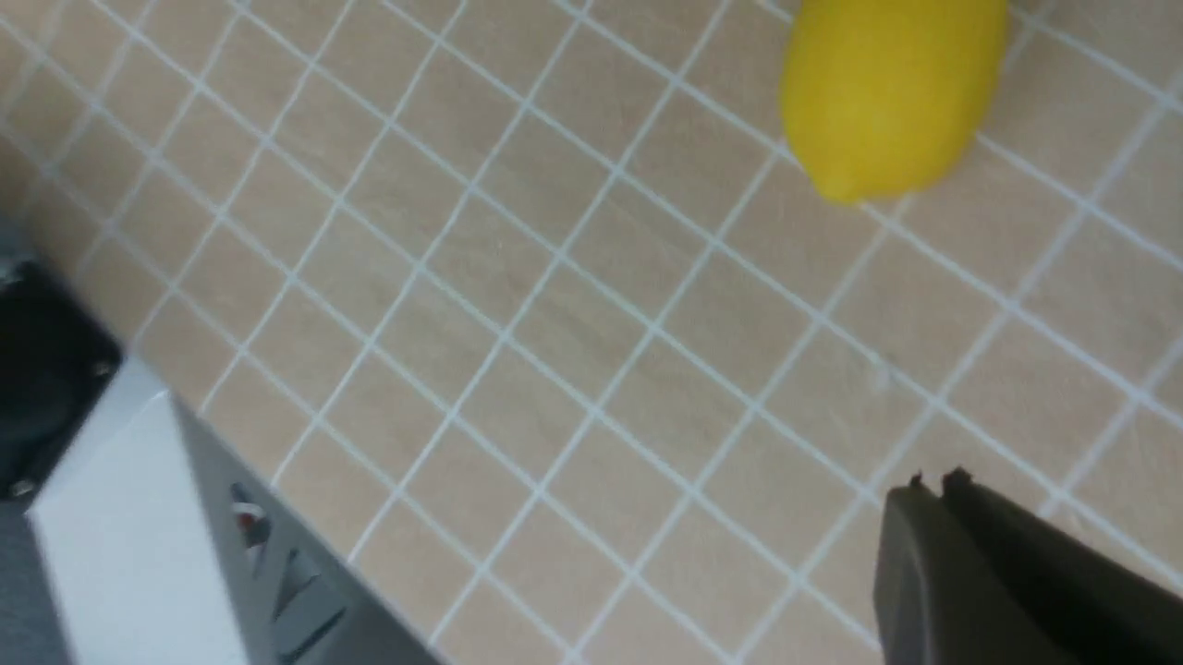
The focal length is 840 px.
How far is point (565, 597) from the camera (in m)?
0.335
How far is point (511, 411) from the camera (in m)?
0.345
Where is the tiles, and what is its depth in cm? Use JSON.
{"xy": [554, 324], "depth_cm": 34.1}
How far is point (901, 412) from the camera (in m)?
0.301
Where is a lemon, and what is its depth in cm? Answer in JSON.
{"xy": [888, 92], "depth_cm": 25.2}
